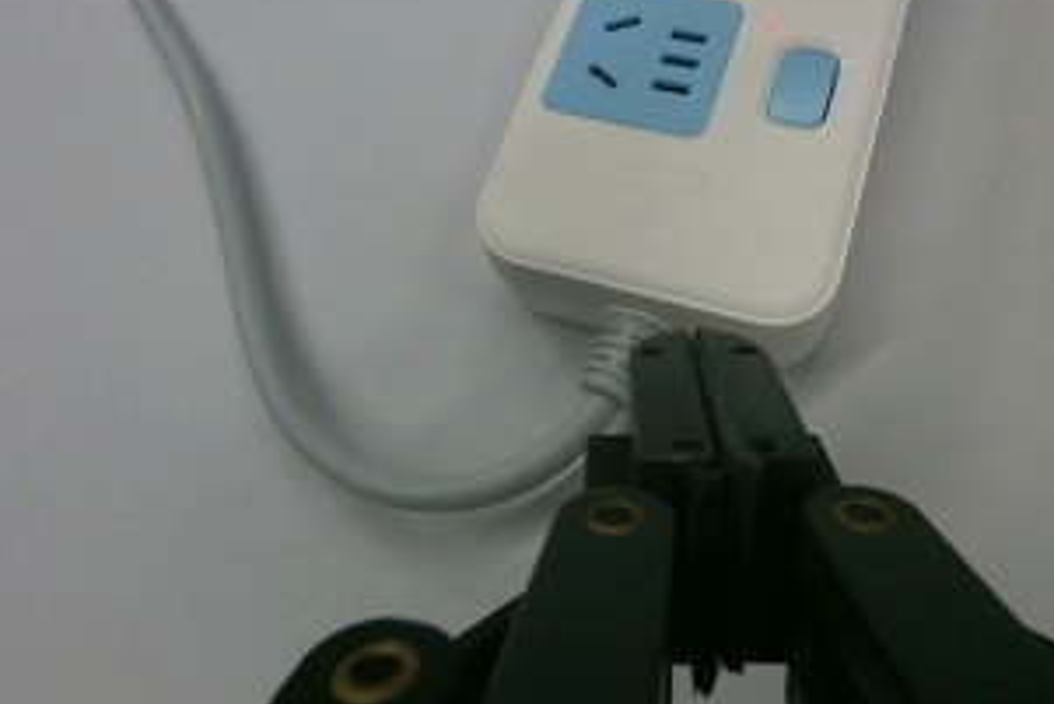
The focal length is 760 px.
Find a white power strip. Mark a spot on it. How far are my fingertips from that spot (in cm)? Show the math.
Where the fingertips would meet: at (695, 390), depth: about 11.4 cm
White power strip: at (674, 190), depth: about 14.4 cm
Ahead = object depth - fingertip depth = 14.4 - 11.4 = 3.0 cm
Right of the fingertips: about -0.1 cm
Down from the fingertips: about -3.6 cm
Distance = sqrt(ahead^2 + right^2 + down^2) = sqrt(3.0^2 + (-0.1)^2 + (-3.6)^2) = 4.7 cm
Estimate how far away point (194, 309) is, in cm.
18.0
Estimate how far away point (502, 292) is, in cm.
17.2
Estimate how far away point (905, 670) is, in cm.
5.3
